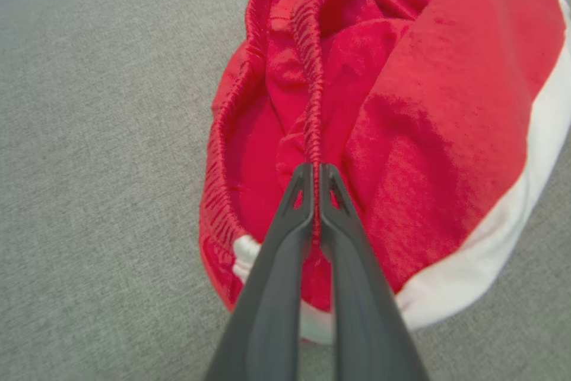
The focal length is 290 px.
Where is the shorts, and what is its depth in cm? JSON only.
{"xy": [446, 101], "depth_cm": 10.6}
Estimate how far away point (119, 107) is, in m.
0.164
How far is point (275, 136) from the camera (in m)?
0.149
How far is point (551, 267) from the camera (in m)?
0.127
